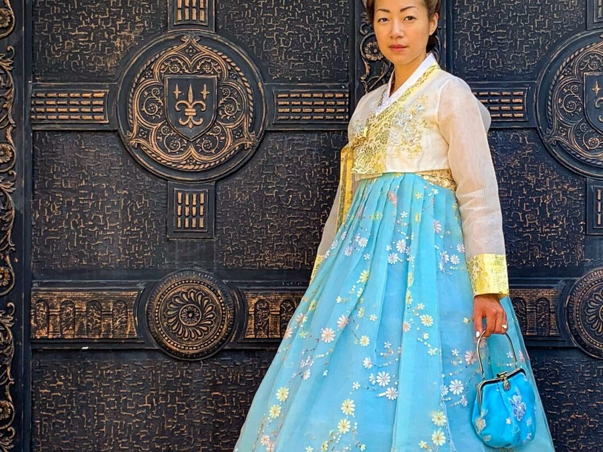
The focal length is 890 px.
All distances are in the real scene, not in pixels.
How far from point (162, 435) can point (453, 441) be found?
59.2 inches

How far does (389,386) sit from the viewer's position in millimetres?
2719

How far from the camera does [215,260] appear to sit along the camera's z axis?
12.2ft

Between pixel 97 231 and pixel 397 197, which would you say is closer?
pixel 397 197

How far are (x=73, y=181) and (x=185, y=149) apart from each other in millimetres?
486

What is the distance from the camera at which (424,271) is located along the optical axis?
2.82m

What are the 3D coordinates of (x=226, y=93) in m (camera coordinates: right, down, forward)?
(-0.30, -0.55, 3.69)

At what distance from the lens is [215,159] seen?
145 inches

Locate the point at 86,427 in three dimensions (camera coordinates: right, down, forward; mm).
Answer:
(-872, 826, 3788)

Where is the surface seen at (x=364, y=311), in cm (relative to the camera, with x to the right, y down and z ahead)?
(20, 27, 280)

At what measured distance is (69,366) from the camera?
12.4 feet

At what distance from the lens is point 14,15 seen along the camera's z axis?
377cm

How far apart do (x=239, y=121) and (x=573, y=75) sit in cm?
138

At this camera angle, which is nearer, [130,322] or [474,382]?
[474,382]

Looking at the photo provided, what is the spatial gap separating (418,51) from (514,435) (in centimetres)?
130

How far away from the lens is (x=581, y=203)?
353cm

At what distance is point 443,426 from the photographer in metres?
2.67

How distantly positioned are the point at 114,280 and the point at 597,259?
6.51ft

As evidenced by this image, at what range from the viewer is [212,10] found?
146 inches

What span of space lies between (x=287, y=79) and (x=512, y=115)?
0.93m

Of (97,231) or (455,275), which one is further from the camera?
(97,231)
